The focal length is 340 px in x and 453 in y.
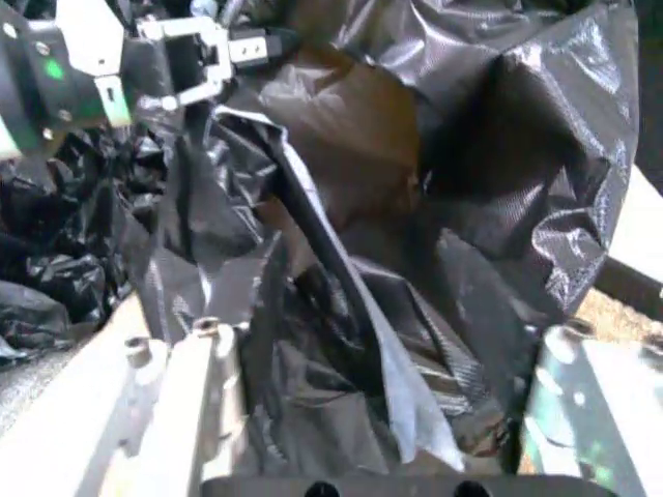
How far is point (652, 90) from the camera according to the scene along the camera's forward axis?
305mm

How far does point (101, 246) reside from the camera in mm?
680

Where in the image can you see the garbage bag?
(497, 155)

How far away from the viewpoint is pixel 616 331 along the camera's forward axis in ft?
1.542

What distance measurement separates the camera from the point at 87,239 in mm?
678
